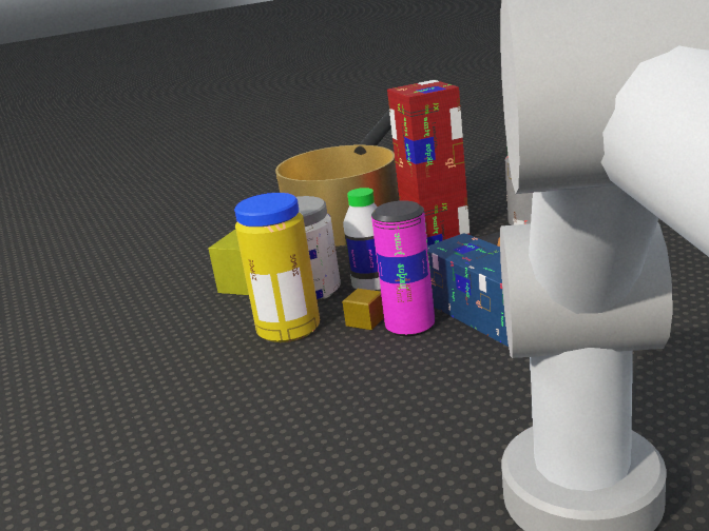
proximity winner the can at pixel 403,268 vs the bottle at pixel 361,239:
The can.
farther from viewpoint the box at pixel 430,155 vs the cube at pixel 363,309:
The box.
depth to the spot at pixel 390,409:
699 mm.
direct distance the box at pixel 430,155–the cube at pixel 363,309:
250 mm.
